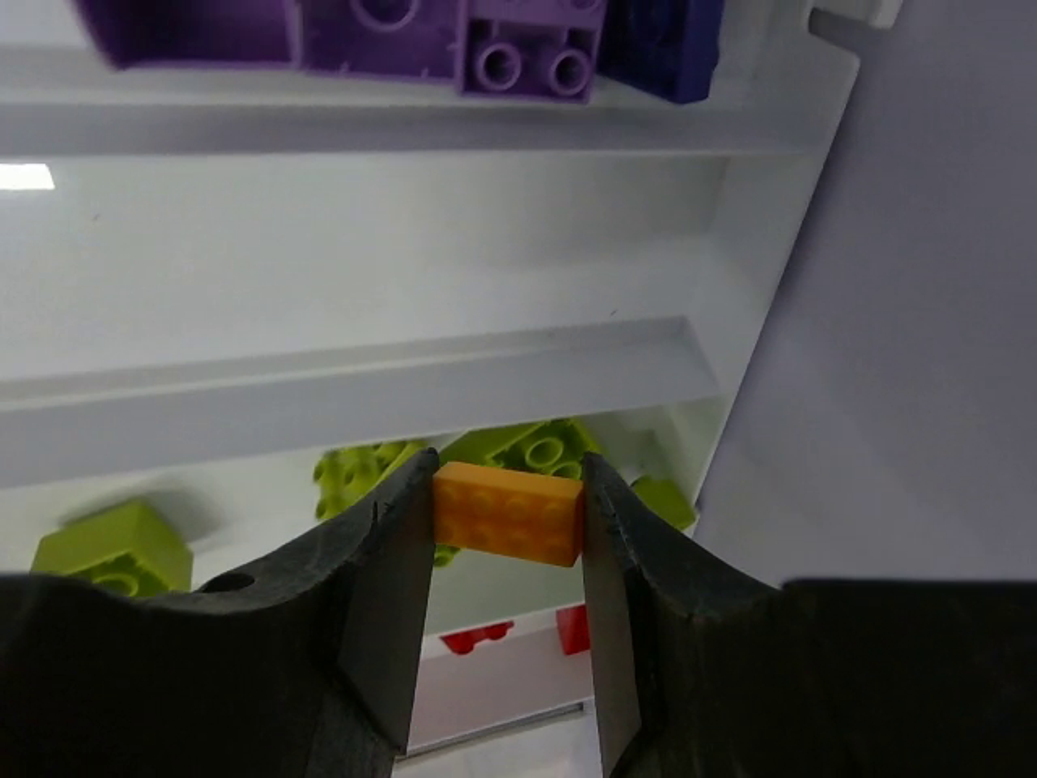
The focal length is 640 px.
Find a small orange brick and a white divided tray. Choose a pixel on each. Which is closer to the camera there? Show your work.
Small orange brick: at (506, 511), depth ≈ 13.3 cm
White divided tray: at (326, 243), depth ≈ 17.0 cm
Comparison: 13.3 < 17.0
Closer to the camera: small orange brick
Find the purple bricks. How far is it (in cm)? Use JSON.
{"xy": [488, 39], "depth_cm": 13.3}
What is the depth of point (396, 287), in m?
0.185
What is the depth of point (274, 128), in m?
0.137
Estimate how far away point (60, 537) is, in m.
0.196
